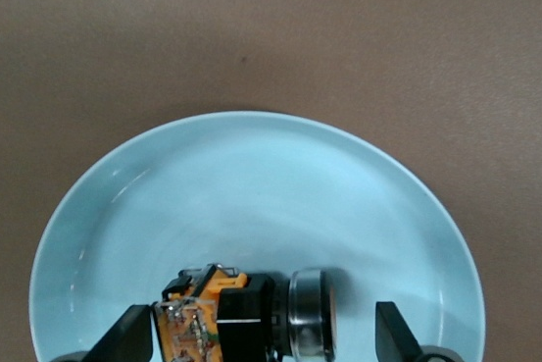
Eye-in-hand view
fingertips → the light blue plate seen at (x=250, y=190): 5.4 centimeters
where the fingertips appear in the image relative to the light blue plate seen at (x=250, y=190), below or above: below
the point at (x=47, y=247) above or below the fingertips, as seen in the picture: above
